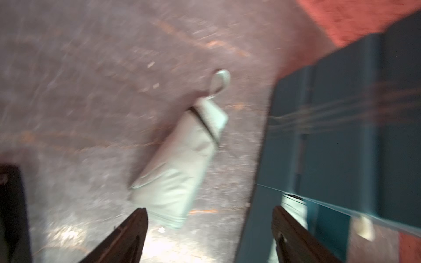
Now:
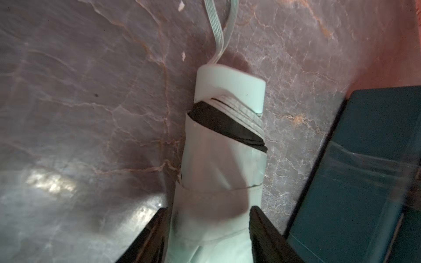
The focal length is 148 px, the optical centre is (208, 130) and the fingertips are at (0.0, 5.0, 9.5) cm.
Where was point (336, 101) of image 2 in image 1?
[266, 90]
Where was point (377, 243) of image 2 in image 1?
[292, 159]
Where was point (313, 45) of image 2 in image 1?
[234, 63]
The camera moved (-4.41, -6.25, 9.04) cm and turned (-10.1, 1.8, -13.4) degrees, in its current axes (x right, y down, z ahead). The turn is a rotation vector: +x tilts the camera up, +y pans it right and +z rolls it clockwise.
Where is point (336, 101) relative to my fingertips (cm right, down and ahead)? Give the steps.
In image 1: (266, 90)
Lens distortion: small
Corrected for the turn = (266, 90) rotated by (10.1, -1.8, 13.4) degrees = (275, 76)
Parallax in x = 275 - 336 = -61 px
Pixels from centre = 275 - 208 = 67 px
Depth = (focal length × move right - pixels from centre × move ahead) / parallax = (148 × (-4.41) - 67 × 9.04) / (-61) = (-652.68 - 605.68) / (-61) = -1258.36 / (-61) = 20.6 cm
Right of the camera ≈ 17.9 cm
Down from the camera ≈ -3.9 cm
From the fingertips = (right, down, depth) - fingertips = (17.9, -3.9, 20.6) - (0.0, 5.0, 9.5) = (17.9, -8.9, 11.1) cm
Between the fingers? no
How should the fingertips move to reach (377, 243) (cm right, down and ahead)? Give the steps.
In image 1: (292, 159)
Lens distortion: small
Corrected for the turn = (292, 159) rotated by (10.1, -1.8, 13.4) degrees = (278, 150)
Parallax in x = 278 - 377 = -99 px
Pixels from centre = 278 - 208 = 70 px
Depth = (focal length × move right - pixels from centre × move ahead) / parallax = (148 × (-4.41) - 70 × 9.04) / (-99) = (-652.68 - 632.8) / (-99) = -1285.48 / (-99) = 13.0 cm
Right of the camera ≈ 14.9 cm
Down from the camera ≈ 9.3 cm
From the fingertips = (right, down, depth) - fingertips = (14.9, 9.3, 13.0) - (0.0, 5.0, 9.5) = (14.9, 4.3, 3.5) cm
Between the fingers? no
